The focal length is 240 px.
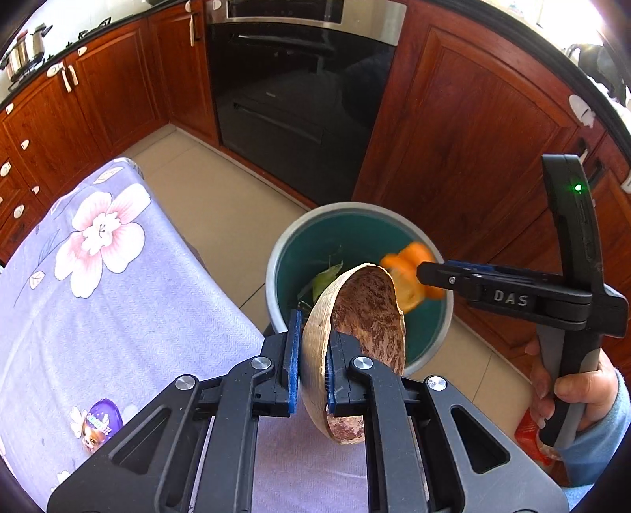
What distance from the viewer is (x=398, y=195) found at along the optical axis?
1.654ft

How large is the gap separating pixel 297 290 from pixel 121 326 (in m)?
0.288

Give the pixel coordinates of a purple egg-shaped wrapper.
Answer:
[100, 422]

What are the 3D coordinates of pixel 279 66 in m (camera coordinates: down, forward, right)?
(-0.445, 0.437, -0.067)

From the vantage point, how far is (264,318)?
0.676 meters

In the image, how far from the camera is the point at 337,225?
339 millimetres

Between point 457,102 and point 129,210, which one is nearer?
point 129,210

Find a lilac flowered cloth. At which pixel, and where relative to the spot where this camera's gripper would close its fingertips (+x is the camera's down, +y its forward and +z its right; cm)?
(118, 296), offset (0.4, 4.8, -18.4)

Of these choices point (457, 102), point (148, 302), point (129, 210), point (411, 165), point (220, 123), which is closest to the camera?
point (148, 302)

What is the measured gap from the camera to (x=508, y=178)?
0.293m

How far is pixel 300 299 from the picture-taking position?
414mm

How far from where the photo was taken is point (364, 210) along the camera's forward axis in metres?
0.322

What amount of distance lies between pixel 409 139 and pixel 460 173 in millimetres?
115

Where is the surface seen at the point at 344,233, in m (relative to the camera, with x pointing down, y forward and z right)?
(-0.034, 0.355, 0.054)

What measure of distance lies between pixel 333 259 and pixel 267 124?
0.472 meters

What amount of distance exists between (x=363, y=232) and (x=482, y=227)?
0.276 meters

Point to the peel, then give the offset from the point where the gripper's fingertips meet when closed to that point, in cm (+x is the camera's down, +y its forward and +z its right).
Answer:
[406, 272], offset (-2.1, 7.0, 8.6)

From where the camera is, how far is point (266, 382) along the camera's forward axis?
0.232ft

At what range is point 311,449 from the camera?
0.138m

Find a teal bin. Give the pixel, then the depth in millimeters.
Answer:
(275, 272), 267 millimeters

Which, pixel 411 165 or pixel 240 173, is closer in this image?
pixel 411 165
